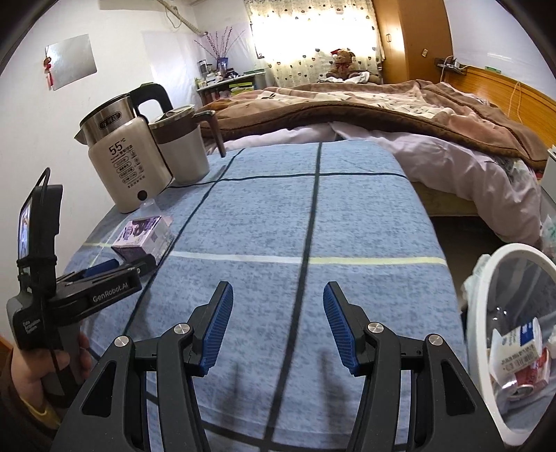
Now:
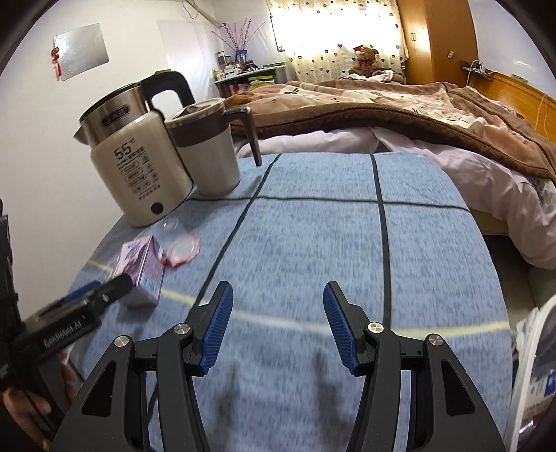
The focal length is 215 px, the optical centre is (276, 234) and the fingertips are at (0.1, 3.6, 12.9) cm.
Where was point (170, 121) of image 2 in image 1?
[152, 124]
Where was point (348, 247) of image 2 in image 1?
[283, 205]
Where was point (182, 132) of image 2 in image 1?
[161, 132]
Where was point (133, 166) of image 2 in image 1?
[124, 160]
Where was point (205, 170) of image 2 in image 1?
[180, 162]
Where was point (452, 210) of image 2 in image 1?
[385, 176]
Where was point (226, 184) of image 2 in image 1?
[197, 173]
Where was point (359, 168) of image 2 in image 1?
[305, 152]
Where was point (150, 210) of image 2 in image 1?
[137, 197]
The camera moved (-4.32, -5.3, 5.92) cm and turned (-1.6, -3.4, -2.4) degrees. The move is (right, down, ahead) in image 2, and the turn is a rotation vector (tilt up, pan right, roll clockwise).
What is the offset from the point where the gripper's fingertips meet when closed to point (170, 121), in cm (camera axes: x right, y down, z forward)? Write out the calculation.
Same point in image 1: (152, 124)
Lens distortion: too large to triangulate
Depth by eye ~ 22.4 cm
Right of the camera ~ -13.6 cm
Down from the camera ~ -14.5 cm
Offset = (right, down, depth) - fingertips = (-13.6, -14.5, 22.4) - (0.1, 3.6, 12.9) = (-13.7, -18.1, 9.5) cm
Would closing now pinch that exact spot? no
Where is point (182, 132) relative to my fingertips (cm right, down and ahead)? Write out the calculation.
Same point in image 1: (161, 132)
Lens distortion: too large to triangulate
Depth by eye ~ 23.3 cm
Right of the camera ~ -12.0 cm
Down from the camera ~ -13.0 cm
Offset = (right, down, depth) - fingertips = (-12.0, -13.0, 23.3) - (0.1, 3.6, 12.9) = (-12.1, -16.6, 10.4) cm
Would closing now pinch that exact spot? no
